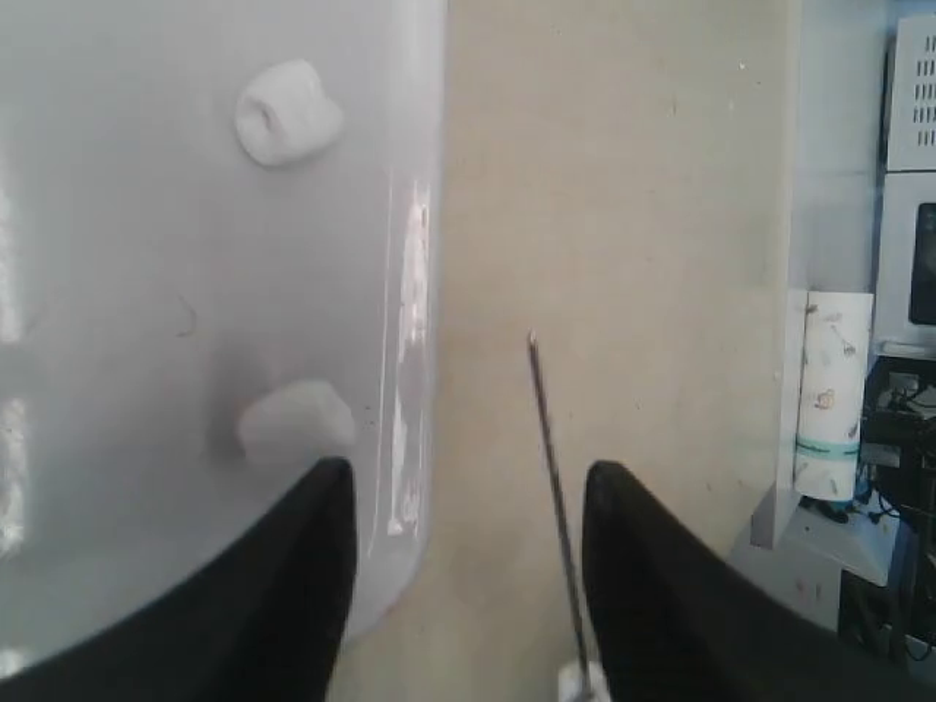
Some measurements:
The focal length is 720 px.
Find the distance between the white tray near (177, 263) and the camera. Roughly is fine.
180 mm.
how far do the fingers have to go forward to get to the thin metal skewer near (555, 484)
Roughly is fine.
207 mm.
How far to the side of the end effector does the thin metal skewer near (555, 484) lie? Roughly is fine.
43 mm to the right.
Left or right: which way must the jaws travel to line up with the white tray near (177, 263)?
Left.
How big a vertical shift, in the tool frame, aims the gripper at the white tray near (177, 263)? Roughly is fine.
21 mm up.
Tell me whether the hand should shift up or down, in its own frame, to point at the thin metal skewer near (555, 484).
Down.
